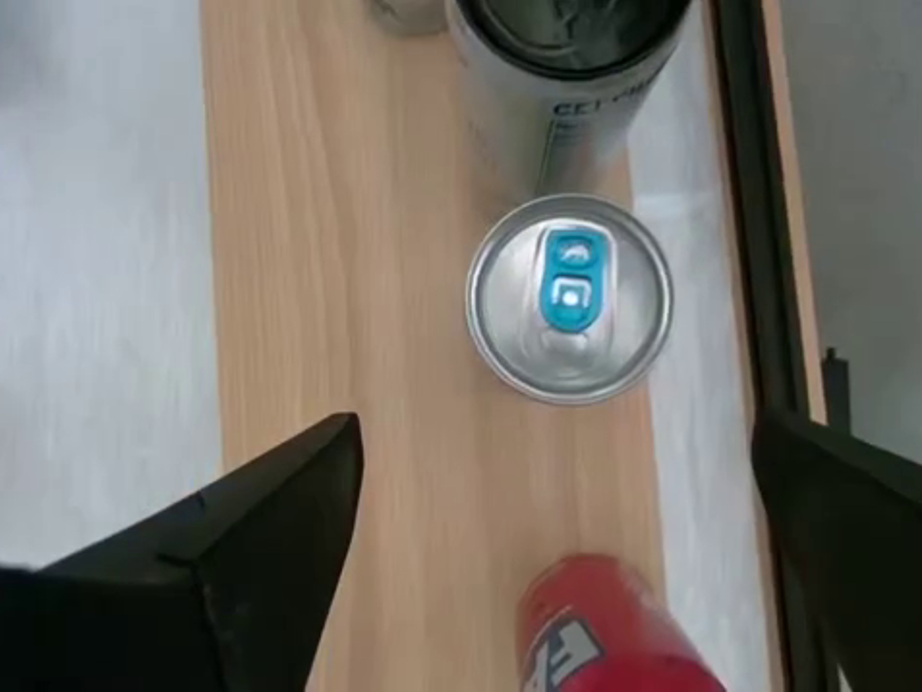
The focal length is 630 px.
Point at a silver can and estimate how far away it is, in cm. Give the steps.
Position in the image: (569, 302)
Edge pixels: (569, 196), (569, 404)
Size in the image = 404 - 196 = 208 px
True size ~ 5.2 cm
Distance = focal length * true size / size in the image = 630 * 5.2 / 208 = 15.8 cm
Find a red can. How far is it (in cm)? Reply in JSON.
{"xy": [604, 642], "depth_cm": 19.0}
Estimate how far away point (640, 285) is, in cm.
15.6
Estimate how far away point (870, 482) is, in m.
0.080
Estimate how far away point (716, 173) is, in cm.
33.6
